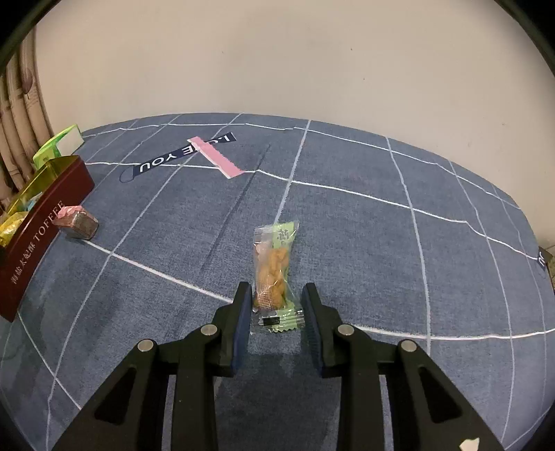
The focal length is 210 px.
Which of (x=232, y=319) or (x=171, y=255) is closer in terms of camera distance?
(x=232, y=319)

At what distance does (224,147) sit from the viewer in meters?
0.241

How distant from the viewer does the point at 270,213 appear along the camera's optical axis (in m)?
0.170

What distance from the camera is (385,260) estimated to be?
0.472ft

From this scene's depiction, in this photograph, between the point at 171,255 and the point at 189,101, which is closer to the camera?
the point at 171,255

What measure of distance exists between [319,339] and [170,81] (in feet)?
1.520

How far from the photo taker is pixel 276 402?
0.283 ft

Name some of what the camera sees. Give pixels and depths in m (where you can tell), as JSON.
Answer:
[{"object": "pink paper strip", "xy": [213, 156], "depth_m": 0.227}, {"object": "curtain", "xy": [20, 103]}, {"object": "clear green-ended snack packet", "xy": [275, 273]}]

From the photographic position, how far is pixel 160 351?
0.214 ft

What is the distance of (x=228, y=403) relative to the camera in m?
0.085

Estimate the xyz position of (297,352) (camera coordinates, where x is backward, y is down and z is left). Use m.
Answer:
(-0.105, 0.064, -0.012)

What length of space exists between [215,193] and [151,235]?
0.226ft

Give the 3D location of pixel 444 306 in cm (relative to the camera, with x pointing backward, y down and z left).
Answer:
(-11.7, 5.3, -12.6)

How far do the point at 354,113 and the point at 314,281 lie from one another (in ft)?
0.923

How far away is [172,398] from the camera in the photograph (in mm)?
83

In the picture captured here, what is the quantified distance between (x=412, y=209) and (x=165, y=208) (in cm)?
23.5

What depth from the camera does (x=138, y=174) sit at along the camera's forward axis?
212 millimetres

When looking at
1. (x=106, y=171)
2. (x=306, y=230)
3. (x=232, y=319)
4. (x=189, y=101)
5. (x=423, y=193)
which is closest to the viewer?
(x=232, y=319)
